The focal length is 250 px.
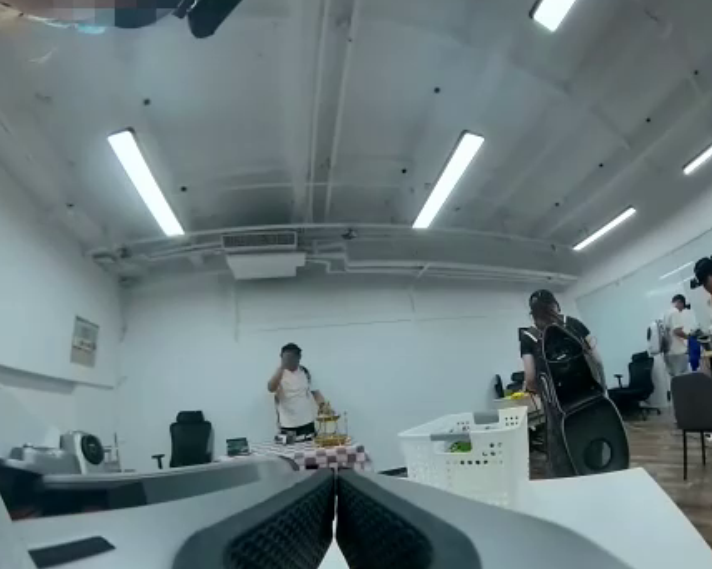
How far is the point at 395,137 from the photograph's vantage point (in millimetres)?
2757

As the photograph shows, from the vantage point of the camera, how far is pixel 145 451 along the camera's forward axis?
2099 millimetres

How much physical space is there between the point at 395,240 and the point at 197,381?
353.6cm

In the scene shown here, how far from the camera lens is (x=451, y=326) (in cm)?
386.9

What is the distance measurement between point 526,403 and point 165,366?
13.352 feet

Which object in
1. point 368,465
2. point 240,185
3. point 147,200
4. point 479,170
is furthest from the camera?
point 479,170

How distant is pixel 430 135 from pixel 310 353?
10.003 ft

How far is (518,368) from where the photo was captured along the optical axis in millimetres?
3803

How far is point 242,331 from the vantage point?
3.141 meters

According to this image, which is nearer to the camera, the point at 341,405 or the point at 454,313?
the point at 341,405

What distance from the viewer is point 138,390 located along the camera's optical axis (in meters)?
2.442

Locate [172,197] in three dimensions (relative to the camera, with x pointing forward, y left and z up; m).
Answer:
(2.531, 2.088, 1.118)

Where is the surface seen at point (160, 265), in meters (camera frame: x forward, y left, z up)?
(3.270, 2.947, 0.425)

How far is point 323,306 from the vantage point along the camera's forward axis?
3.556 m

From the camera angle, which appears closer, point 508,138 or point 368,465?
point 368,465

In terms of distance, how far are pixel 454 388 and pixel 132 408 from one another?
4.611m

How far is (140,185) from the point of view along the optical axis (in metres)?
1.642

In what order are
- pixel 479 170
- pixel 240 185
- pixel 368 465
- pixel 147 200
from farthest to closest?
1. pixel 479 170
2. pixel 240 185
3. pixel 147 200
4. pixel 368 465

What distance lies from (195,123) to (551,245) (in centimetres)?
508.7

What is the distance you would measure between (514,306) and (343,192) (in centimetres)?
366.0

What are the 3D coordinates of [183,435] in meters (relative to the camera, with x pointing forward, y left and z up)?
(2.177, 2.015, -1.665)

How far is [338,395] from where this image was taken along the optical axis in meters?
3.043

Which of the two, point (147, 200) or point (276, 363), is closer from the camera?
point (147, 200)
